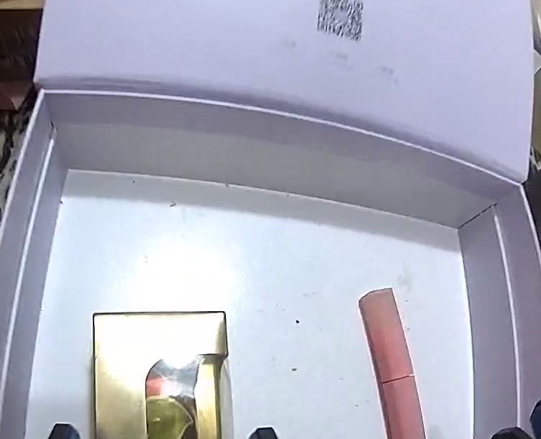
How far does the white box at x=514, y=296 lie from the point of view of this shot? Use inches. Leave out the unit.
7.5
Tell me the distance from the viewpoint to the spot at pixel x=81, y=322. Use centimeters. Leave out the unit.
16.1
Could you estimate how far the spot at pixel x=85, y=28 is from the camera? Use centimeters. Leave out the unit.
14.2
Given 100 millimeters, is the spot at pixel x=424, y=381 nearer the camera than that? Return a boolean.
False
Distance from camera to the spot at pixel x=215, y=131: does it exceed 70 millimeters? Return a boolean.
True
